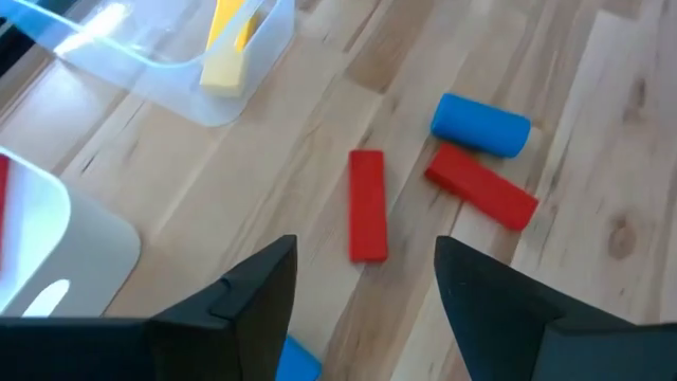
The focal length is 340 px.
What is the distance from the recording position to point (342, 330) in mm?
218

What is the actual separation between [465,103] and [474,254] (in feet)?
0.592

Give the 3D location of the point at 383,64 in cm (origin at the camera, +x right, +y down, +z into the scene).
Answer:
(3.5, -10.7, 28.3)

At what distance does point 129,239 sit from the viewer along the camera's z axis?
0.215 m

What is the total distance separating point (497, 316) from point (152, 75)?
0.213 m

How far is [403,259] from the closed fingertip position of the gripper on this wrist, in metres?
0.131

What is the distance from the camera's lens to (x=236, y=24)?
0.194 m

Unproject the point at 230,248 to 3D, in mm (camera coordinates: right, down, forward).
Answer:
(-75, 37, 233)

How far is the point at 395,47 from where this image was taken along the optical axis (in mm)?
289

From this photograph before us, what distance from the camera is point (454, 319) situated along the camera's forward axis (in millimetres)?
94

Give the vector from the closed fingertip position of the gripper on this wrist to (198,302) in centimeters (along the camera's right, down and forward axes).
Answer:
(-3.7, 0.1, -4.6)

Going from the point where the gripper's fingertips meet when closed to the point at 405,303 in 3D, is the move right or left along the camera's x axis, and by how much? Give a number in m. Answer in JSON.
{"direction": "right", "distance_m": 0.032}

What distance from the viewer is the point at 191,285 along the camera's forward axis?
0.224 m

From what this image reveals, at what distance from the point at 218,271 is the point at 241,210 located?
1.74 inches

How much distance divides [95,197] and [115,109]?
7.2 centimetres

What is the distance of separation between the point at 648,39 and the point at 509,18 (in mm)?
123

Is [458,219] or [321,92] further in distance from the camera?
[321,92]

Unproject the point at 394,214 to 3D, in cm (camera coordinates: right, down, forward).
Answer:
(3.8, 1.5, 24.3)

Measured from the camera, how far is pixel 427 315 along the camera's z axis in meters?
0.222

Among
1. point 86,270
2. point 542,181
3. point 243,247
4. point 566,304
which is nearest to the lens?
point 566,304

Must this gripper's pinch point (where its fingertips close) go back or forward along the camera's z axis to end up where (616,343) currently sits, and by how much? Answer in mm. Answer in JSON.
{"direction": "back", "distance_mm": 62}

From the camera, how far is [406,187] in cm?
25.0

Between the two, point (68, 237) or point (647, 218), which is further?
point (647, 218)

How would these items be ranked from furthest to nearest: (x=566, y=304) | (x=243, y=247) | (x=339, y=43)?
(x=339, y=43)
(x=243, y=247)
(x=566, y=304)

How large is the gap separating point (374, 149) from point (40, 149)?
24.8 centimetres

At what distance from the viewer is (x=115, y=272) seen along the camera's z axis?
208 mm
